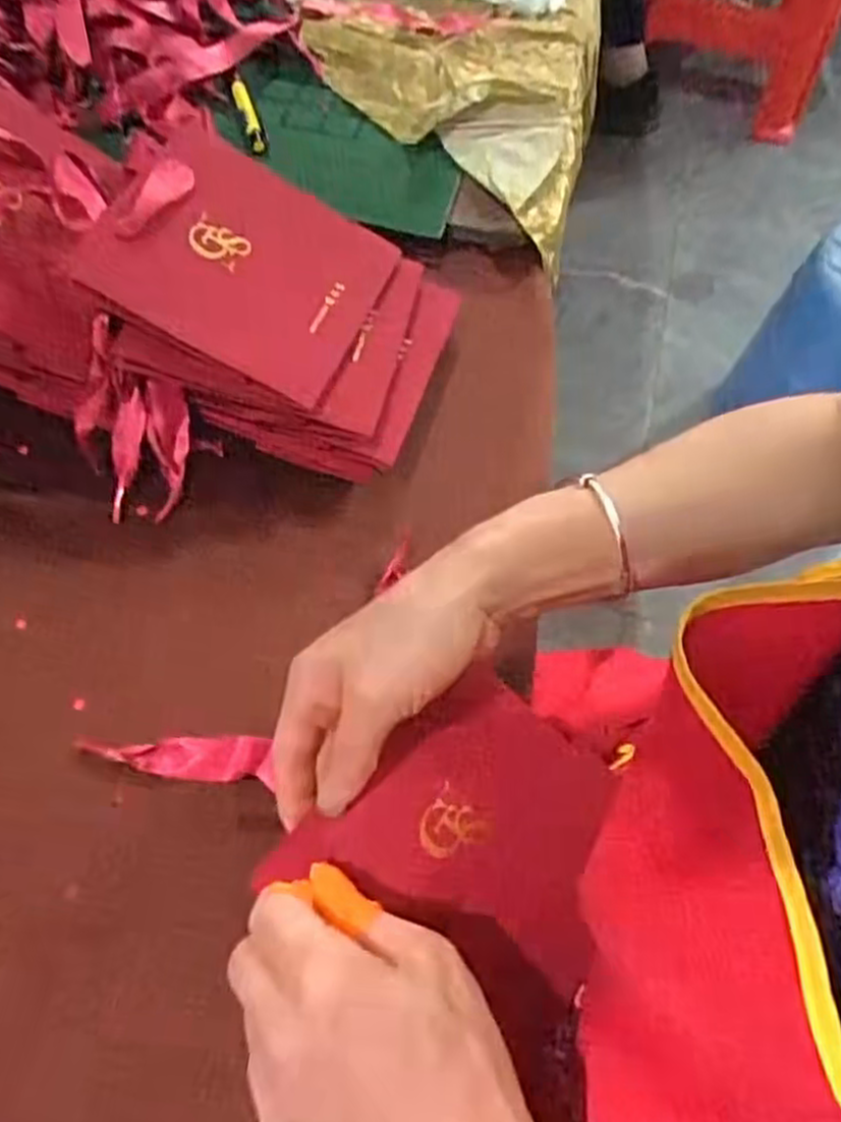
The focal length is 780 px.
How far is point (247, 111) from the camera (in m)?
0.57
